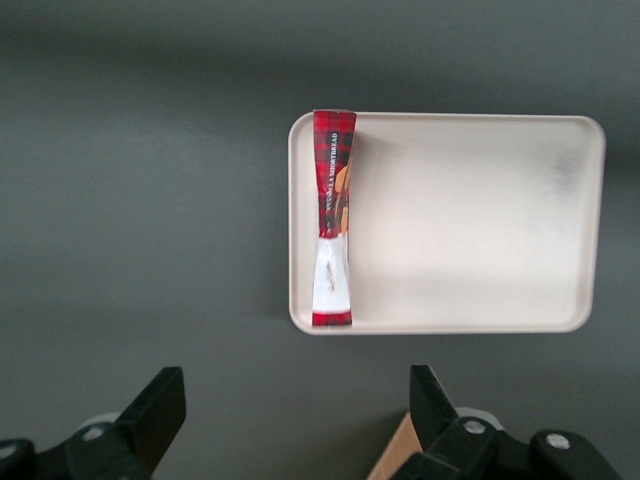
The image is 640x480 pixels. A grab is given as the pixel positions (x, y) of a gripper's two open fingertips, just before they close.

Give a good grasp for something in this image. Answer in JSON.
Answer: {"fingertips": [[308, 220], [356, 221]]}

